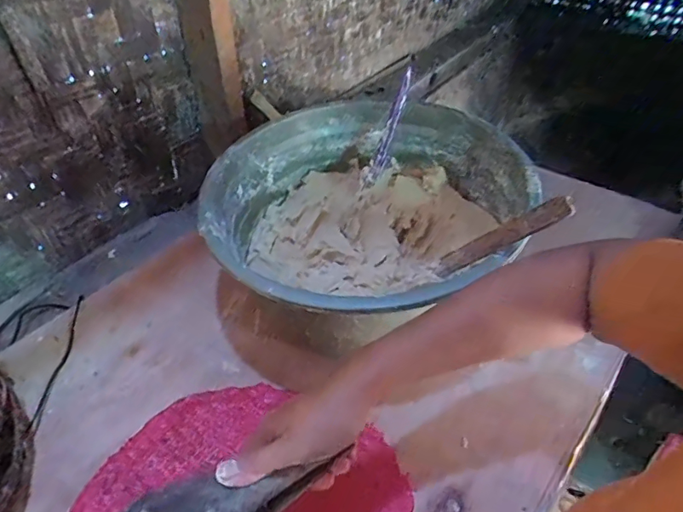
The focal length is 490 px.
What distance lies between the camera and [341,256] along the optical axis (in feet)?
2.424

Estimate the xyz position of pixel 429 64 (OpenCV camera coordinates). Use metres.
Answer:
(0.277, -0.604, 1.539)

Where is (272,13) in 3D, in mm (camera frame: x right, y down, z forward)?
(-147, -515, 1037)

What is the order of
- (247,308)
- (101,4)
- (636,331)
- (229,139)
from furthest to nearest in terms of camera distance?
(229,139)
(101,4)
(247,308)
(636,331)

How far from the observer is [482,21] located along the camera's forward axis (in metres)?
1.652

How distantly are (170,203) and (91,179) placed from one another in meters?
0.170

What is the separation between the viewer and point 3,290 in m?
0.826

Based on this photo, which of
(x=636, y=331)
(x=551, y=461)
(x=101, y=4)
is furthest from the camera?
(x=101, y=4)

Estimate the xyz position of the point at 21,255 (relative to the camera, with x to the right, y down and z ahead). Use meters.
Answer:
(-0.544, -0.001, 0.832)

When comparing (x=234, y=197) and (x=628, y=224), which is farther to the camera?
(x=628, y=224)

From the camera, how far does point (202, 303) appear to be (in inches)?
27.41

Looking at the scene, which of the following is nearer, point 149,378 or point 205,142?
point 149,378

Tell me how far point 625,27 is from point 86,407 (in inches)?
69.50

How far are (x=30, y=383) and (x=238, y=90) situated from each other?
2.047ft

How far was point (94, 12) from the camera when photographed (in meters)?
0.765

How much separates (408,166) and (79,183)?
0.575 m

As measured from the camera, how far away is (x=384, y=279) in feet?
2.190

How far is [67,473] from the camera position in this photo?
0.543 metres

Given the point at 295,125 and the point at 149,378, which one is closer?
the point at 149,378

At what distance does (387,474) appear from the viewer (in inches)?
20.34

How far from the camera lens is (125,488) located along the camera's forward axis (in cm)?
52.1

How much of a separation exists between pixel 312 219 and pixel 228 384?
0.899 ft

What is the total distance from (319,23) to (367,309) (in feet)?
2.982
